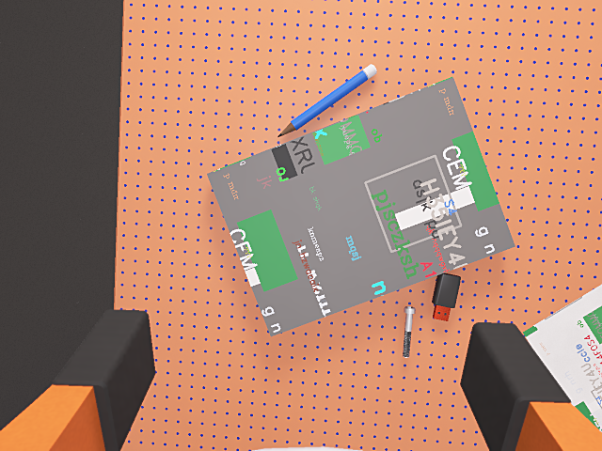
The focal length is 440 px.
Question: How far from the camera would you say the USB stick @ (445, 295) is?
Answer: Approximately 36.3cm

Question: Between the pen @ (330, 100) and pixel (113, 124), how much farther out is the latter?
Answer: Approximately 74.9cm

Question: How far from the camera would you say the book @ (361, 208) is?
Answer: Approximately 35.2cm

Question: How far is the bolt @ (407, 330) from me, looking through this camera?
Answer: Approximately 36.8cm

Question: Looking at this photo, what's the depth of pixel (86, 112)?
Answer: Approximately 110.8cm

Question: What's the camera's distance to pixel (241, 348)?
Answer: Approximately 38.3cm

